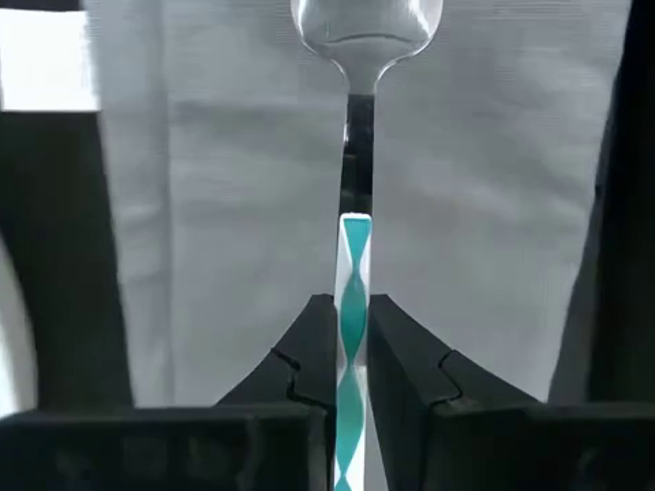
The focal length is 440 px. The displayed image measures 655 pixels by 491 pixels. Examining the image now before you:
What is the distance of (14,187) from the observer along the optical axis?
12.3 centimetres

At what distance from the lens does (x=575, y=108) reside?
109 millimetres

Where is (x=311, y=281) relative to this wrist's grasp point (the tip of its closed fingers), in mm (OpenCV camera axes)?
(-12, -8, 16)

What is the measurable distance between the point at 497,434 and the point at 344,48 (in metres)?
0.081

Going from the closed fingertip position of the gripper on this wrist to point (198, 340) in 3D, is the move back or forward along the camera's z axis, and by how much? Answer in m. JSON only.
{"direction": "forward", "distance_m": 0.022}

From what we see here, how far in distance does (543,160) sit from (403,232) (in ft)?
0.130

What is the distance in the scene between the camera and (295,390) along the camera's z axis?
0.205ft

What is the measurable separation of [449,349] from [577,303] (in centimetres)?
7.1

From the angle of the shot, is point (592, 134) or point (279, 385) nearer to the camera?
point (279, 385)

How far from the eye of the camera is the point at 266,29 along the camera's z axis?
4.25 inches

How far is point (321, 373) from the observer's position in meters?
0.068

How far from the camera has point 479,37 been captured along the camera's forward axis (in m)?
0.107

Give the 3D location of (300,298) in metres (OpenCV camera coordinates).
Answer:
(-0.008, 0.015, 0.127)

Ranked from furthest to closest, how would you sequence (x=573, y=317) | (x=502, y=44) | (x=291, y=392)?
(x=573, y=317), (x=502, y=44), (x=291, y=392)

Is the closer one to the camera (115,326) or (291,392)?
(291,392)

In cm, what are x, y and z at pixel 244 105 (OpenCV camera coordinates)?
(-2.1, -3.6, 11.3)

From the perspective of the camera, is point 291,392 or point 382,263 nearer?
point 291,392

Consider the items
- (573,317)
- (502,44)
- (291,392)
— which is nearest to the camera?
(291,392)

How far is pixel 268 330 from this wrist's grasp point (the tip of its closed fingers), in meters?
0.033

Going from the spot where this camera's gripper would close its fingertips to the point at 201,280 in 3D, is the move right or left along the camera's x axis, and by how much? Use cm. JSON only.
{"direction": "left", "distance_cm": 4.4}

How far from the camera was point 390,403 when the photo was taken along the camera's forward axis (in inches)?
2.99

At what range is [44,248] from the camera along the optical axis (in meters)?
0.129

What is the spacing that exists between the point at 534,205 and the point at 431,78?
4.2 centimetres

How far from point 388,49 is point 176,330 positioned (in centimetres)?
9.6

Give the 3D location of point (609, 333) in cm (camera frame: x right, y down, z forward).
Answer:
(8.2, 2.6, 13.0)

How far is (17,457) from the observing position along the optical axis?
34mm

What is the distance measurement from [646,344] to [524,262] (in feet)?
0.138
